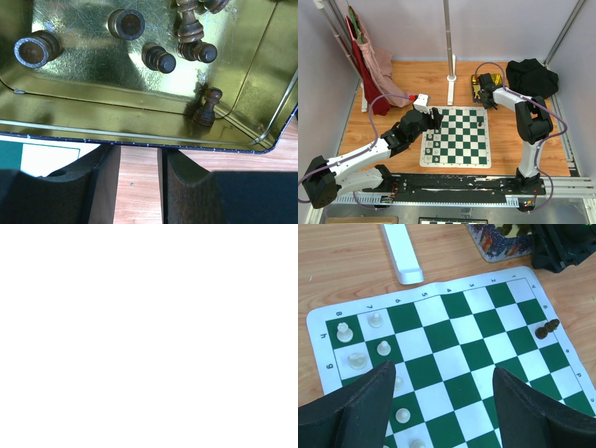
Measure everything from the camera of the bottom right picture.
How far would my fingertips travel in a straight line to get to the green-and-white board at <467, 347>? [centimetres] Just the number.
Answer:
19.7
